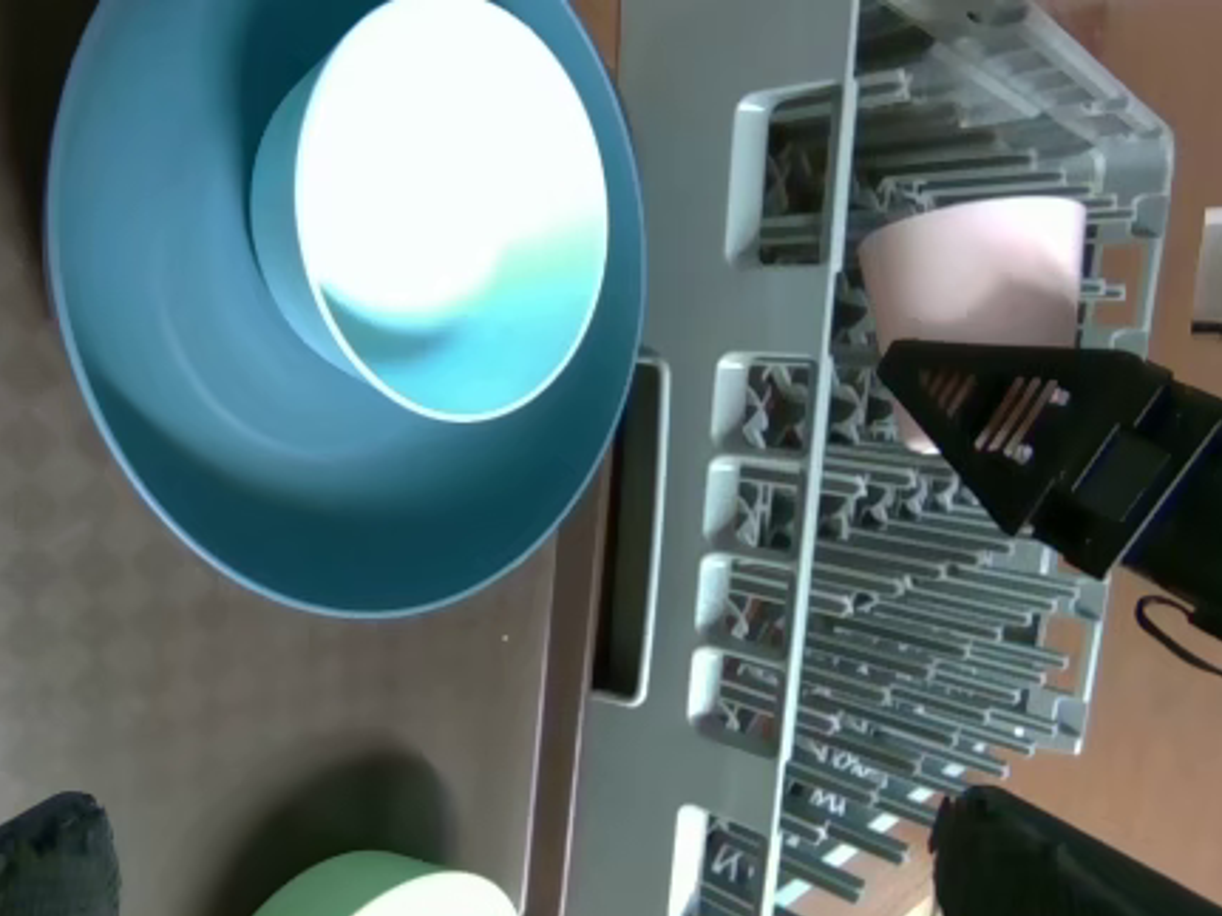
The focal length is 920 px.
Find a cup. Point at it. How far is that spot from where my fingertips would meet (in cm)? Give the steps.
Where the fingertips would meet: pixel (510, 839), depth ≈ 9.5 cm
Cup: pixel (971, 267), depth ≈ 32.8 cm
Forward = object depth − fingertip depth = 32.8 − 9.5 = 23.3 cm
Right of the fingertips ≈ 16.2 cm
Down from the fingertips ≈ -12.2 cm
Straight-line distance = √(forward² + right² + down²) = √(23.3² + 16.2² + (-12.2)²) = 30.9 cm
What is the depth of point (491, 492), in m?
0.320
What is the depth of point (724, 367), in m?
0.360
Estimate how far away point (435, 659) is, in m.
0.357
